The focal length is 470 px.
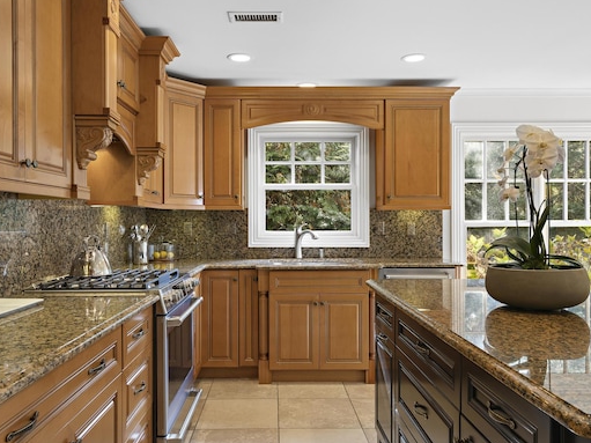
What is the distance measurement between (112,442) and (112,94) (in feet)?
4.74

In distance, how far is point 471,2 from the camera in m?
2.68

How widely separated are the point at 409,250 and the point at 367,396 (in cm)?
150

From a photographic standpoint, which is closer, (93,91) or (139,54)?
(93,91)

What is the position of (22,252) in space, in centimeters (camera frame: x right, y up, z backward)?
(-128, -15, -217)

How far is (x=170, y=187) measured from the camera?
3624 mm

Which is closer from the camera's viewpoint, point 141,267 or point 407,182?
point 141,267

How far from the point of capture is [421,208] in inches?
160

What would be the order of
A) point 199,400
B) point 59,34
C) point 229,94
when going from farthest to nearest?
point 229,94 > point 199,400 > point 59,34

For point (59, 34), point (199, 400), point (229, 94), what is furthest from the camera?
point (229, 94)

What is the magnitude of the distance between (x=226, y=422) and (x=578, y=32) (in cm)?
335

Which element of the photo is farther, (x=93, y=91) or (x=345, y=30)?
(x=345, y=30)

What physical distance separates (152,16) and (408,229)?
2.79 metres

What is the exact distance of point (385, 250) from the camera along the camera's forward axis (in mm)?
4387

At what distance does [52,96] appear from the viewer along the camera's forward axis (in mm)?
1826

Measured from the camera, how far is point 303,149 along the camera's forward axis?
4.47 meters

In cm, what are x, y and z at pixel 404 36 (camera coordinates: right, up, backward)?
(70, 120, -312)

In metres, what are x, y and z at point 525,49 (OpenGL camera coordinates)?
(1.61, 1.21, -3.39)

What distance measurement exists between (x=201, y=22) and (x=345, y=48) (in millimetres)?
1009

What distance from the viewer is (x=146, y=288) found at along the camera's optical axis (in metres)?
2.13

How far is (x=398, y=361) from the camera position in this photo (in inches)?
82.1

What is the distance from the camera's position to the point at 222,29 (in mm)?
2970

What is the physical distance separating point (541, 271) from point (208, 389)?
8.69 ft
